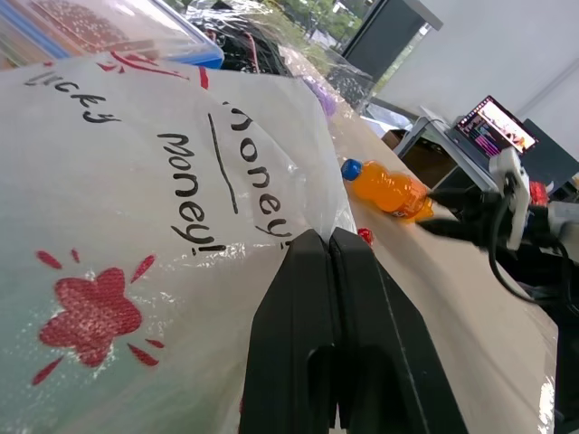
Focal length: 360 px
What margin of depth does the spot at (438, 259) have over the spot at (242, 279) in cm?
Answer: 38.5
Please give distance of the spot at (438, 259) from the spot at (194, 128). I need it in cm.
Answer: 44.2
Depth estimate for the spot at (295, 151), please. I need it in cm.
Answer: 12.5
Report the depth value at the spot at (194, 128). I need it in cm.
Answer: 12.9
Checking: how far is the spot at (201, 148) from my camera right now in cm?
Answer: 12.5
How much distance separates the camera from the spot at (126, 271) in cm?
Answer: 9.5
